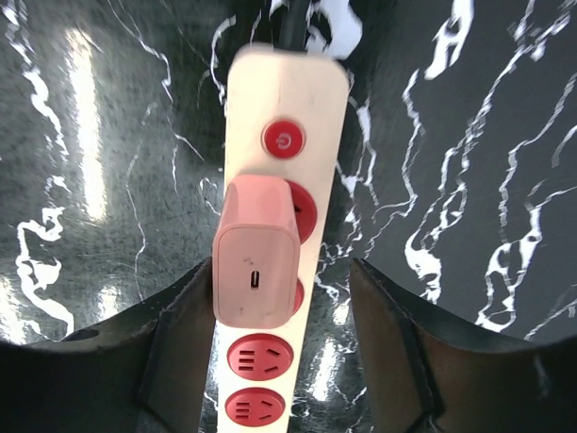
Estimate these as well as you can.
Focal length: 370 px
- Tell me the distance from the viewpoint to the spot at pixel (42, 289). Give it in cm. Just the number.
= 21.0
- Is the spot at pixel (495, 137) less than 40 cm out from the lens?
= Yes
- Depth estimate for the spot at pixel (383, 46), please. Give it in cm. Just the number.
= 15.9
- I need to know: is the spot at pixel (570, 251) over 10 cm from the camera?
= Yes
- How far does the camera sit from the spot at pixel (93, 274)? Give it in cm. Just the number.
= 20.7
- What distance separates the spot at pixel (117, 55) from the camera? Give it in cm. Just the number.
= 15.4
